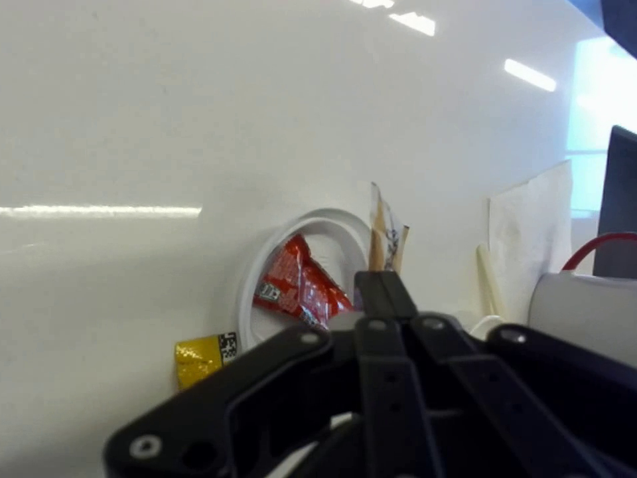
**Question:** So how far away from us is the small white plate near column 335, row 253 in this picture?
**Answer:** 233 mm

**Question:** So how far away from us is the yellow packet near column 197, row 362 in this picture?
**Answer:** 187 mm

**Question:** So how far away from us is point column 470, row 364 in this picture?
**Answer:** 104 mm

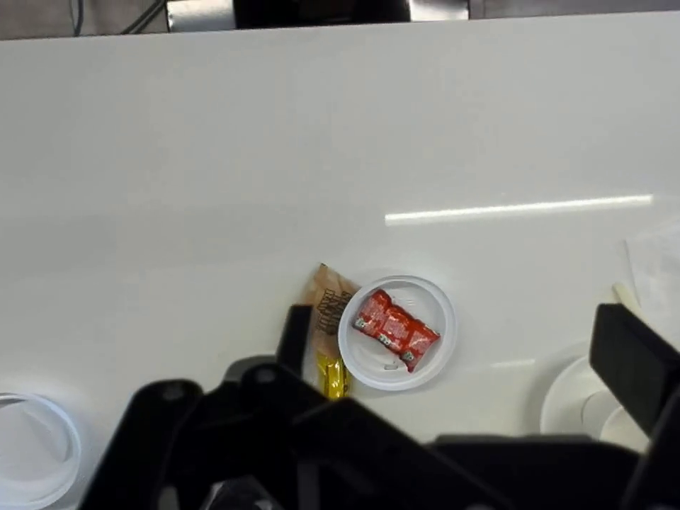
**Question:** So how far away from us is the brown sachet near column 327, row 305 in this picture?
**Answer:** 389 mm

**Question:** So how far away from us is the red sachet near column 397, row 329 in this picture?
**Answer:** 389 mm

**Question:** So how far away from us is point column 440, row 213 in this picture?
**Answer:** 397 mm

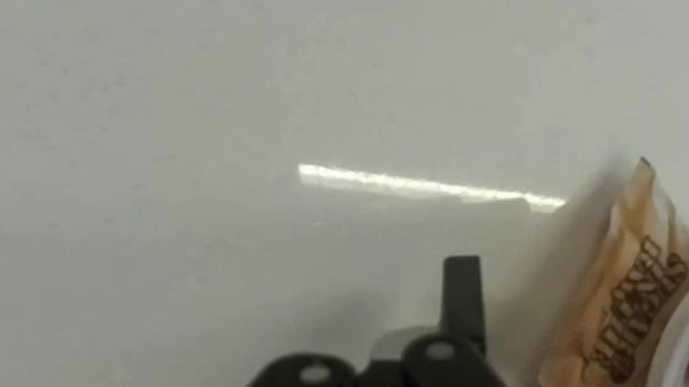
**Question:** So how far away from us is point column 241, row 291 in this picture?
**Answer:** 166 mm

**Question:** So how far away from us is the brown paper sachet near column 631, row 312 in this picture?
**Answer:** 182 mm

**Question:** So how far away from us is point column 429, row 222 in this picture?
**Answer:** 177 mm

